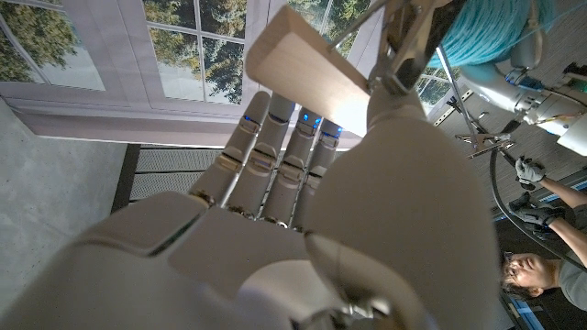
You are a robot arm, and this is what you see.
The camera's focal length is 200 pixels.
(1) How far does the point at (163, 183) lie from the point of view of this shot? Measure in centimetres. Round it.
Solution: approximately 141 cm
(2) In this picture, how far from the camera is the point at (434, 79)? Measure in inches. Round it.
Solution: approximately 33 in
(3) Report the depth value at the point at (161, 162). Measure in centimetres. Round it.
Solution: approximately 148 cm
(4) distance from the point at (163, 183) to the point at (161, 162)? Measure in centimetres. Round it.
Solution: approximately 16 cm
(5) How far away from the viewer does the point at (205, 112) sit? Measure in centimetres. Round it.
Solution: approximately 73 cm
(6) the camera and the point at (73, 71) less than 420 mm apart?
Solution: no
